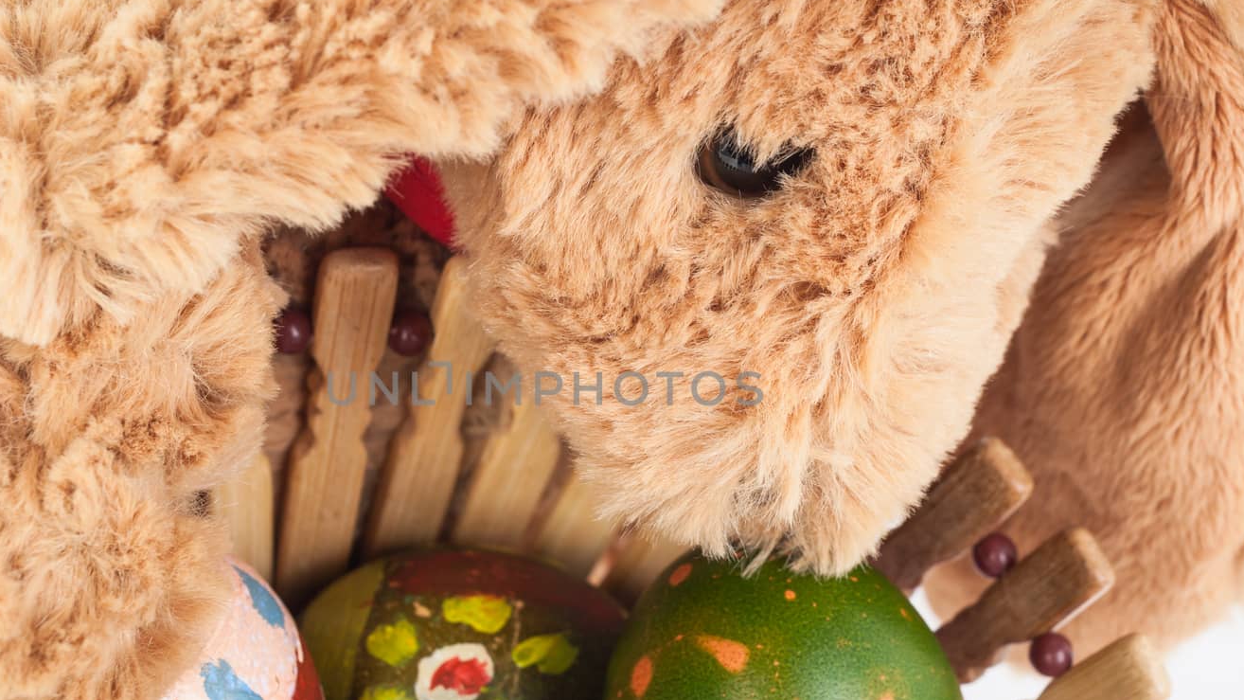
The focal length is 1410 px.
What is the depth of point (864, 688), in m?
0.176
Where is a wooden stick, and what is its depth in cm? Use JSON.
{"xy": [336, 420], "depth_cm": 20.3}
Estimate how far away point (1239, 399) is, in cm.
18.5
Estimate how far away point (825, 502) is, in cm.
15.8
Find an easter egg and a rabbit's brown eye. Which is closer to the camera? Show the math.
Easter egg: at (465, 643), depth: about 19.7 cm
Rabbit's brown eye: at (746, 167), depth: about 15.3 cm
Comparison: 15.3 < 19.7
Closer: rabbit's brown eye
